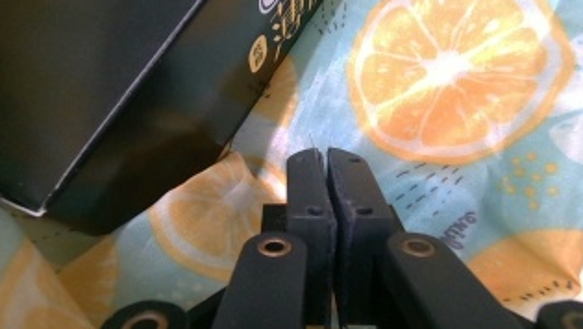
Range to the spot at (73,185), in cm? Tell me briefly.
About 6.5 cm.
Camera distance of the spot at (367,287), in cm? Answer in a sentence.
It's roughly 8.1 cm from the lens.
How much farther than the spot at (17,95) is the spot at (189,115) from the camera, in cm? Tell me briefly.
Approximately 2.1 cm.
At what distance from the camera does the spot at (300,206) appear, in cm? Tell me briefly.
Around 8.0 cm.
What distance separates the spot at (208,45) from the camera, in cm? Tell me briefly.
Close to 7.9 cm.
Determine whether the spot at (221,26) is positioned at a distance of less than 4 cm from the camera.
no
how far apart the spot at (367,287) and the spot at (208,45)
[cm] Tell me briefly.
~5.8 cm
